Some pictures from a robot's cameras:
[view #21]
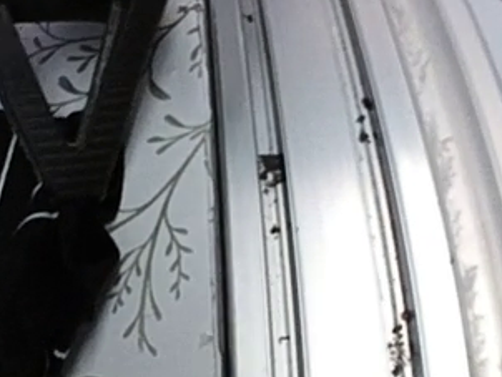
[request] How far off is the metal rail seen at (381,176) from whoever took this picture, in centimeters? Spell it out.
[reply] sixteen centimetres
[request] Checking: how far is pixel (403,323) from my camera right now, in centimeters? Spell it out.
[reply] fourteen centimetres
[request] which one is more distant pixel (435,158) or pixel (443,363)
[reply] pixel (435,158)
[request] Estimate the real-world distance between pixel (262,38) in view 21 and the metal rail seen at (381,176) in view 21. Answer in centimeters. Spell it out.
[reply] six centimetres
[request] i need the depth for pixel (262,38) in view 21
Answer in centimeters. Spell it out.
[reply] nineteen centimetres
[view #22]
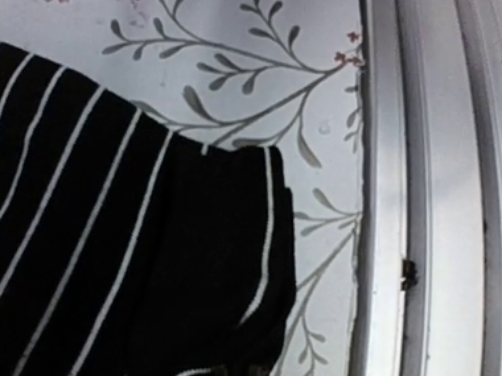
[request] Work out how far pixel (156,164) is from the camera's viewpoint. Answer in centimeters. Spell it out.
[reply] ten centimetres
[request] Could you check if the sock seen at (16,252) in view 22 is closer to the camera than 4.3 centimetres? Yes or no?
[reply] no
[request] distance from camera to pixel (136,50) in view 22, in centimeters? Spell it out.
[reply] thirteen centimetres
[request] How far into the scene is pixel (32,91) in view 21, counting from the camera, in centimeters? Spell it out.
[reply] fourteen centimetres
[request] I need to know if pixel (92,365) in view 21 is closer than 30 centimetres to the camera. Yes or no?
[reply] yes
